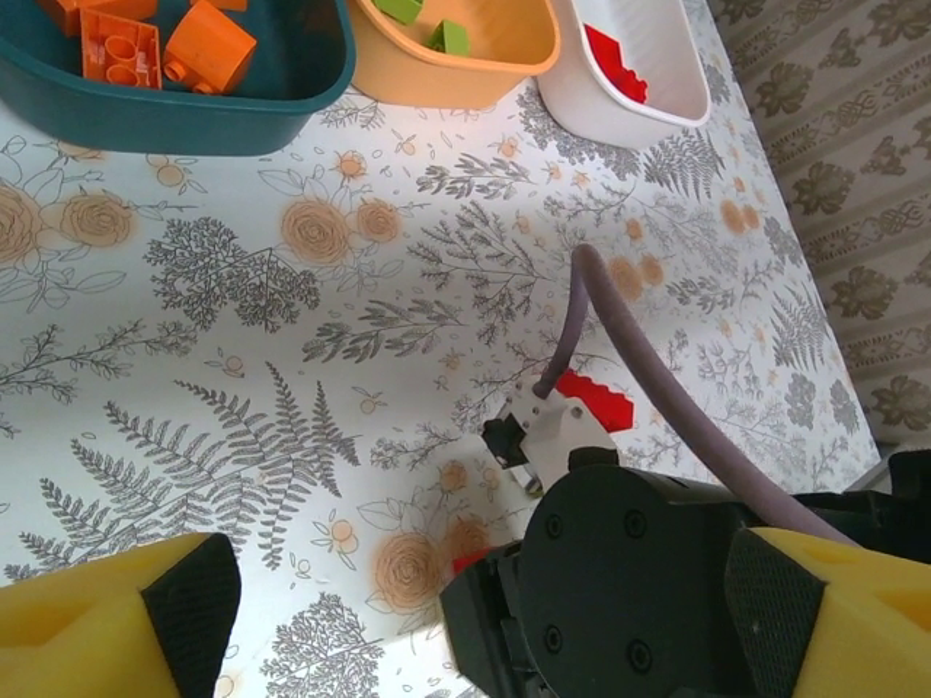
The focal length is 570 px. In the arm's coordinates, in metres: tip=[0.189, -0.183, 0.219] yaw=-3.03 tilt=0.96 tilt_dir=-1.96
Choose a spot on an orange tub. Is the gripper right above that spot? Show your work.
Orange tub: pixel (512, 32)
Going straight down, the gripper lands at: (223, 560)
Error right in the picture ≈ 0.144 m
Error up in the picture ≈ 0.366 m
Picture right, in the arm's axes = (cos(yaw), sin(yaw)) = (cos(-3.03), sin(-3.03)) = (-0.994, -0.111)
Picture up, in the arm's axes = (-sin(yaw), cos(yaw)) = (0.111, -0.994)
Move = error right × picture right + error up × picture up = 0.144 × (-0.994, -0.111) + 0.366 × (0.111, -0.994) = (-0.103, -0.380) m
Goal = tip + move = (0.189, -0.183) + (-0.103, -0.380) = (0.086, -0.563) m
Distance to move = √((-0.103)² + (-0.380)²) = 0.394 m
Lined up (within 0.02 m)? 0.394 ≥ 0.02, so no
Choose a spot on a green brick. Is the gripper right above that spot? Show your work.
Green brick: pixel (451, 37)
Going straight down, the gripper lands at: (223, 560)
Error right in the picture ≈ 0.091 m
Error up in the picture ≈ 0.328 m
Picture right, in the arm's axes = (cos(yaw), sin(yaw)) = (cos(-3.03), sin(-3.03)) = (-0.994, -0.111)
Picture up, in the arm's axes = (-sin(yaw), cos(yaw)) = (0.111, -0.994)
Move = error right × picture right + error up × picture up = 0.091 × (-0.994, -0.111) + 0.328 × (0.111, -0.994) = (-0.054, -0.336) m
Goal = tip + move = (0.189, -0.183) + (-0.054, -0.336) = (0.135, -0.519) m
Distance to move = √((-0.054)² + (-0.336)²) = 0.340 m
Lined up (within 0.02 m)? 0.340 ≥ 0.02, so no
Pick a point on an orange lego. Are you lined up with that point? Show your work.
Orange lego: pixel (208, 51)
Going straight down, the gripper lands at: (223, 560)
Error right in the picture ≈ -0.047 m
Error up in the picture ≈ 0.242 m
Picture right, in the arm's axes = (cos(yaw), sin(yaw)) = (cos(-3.03), sin(-3.03)) = (-0.994, -0.111)
Picture up, in the arm's axes = (-sin(yaw), cos(yaw)) = (0.111, -0.994)
Move = error right × picture right + error up × picture up = -0.047 × (-0.994, -0.111) + 0.242 × (0.111, -0.994) = (0.074, -0.235) m
Goal = tip + move = (0.189, -0.183) + (0.074, -0.235) = (0.263, -0.418) m
Distance to move = √(0.074² + (-0.235)²) = 0.246 m
Lined up (within 0.02 m)? 0.246 ≥ 0.02, so no
